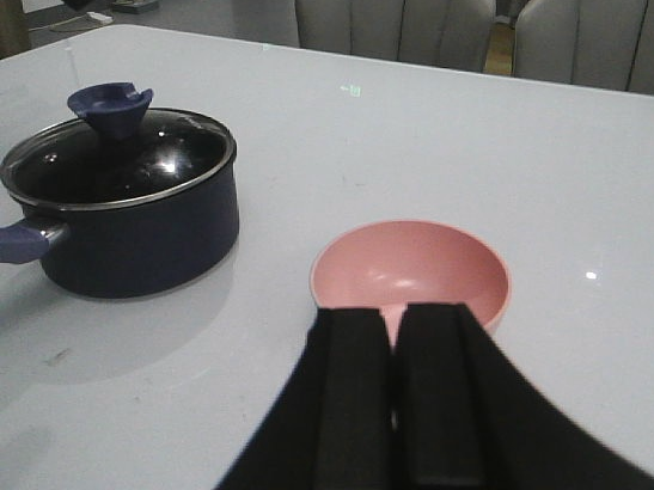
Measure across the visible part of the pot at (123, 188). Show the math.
Physical size ≈ 16.7 cm
Edges: (119, 83), (119, 296)
Size in the image = 296 − 83 = 213 px
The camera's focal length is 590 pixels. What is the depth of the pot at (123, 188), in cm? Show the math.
Distance = focal length × physical size ÷ size in the image = 590 × 16.7 ÷ 213 = 46.3 cm
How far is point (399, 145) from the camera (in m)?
0.700
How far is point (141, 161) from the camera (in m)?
0.452
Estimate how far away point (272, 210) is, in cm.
56.9
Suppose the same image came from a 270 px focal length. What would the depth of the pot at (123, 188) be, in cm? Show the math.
Distance = focal length × physical size ÷ size in the image = 270 × 16.7 ÷ 213 = 21.2 cm
